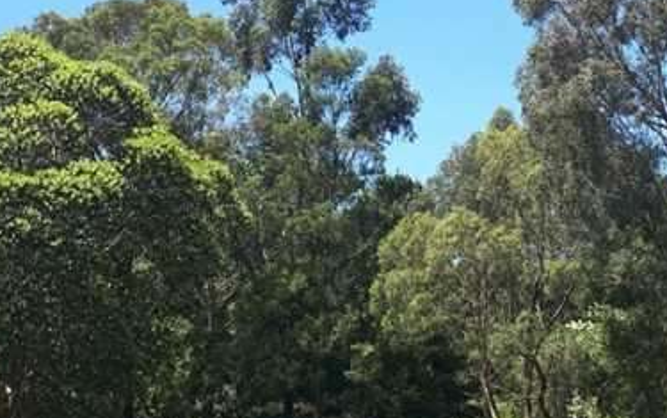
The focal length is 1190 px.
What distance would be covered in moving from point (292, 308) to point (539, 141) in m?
16.5

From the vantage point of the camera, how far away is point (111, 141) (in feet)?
105

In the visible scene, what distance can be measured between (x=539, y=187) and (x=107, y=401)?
1479cm

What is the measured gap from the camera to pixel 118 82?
31959 mm

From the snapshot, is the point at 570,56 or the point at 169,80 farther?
the point at 169,80

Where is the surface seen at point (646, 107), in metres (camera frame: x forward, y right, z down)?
(35.00, 9.36, -3.00)

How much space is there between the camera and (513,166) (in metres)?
40.6

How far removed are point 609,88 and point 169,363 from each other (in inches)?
576

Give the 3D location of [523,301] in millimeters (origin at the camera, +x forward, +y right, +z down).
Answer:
(40702, 6484, 3158)

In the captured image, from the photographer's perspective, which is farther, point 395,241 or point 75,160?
point 395,241

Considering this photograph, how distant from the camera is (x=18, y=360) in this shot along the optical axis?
2996 cm

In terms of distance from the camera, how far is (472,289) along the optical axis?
4054cm

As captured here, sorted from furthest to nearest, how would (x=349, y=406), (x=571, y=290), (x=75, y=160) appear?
(x=349, y=406) → (x=571, y=290) → (x=75, y=160)

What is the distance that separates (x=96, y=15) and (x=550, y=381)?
28.9 metres

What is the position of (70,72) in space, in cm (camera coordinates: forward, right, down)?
(3132, -670, -354)

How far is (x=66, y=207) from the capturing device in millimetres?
28084

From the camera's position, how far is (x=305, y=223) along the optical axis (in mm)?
50176

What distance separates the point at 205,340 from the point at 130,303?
64.8 feet

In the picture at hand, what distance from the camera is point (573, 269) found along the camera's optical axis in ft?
123

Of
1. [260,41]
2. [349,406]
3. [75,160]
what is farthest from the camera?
[260,41]

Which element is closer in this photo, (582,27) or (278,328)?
(582,27)

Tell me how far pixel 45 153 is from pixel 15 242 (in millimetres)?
3336

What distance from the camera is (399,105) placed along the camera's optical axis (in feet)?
189
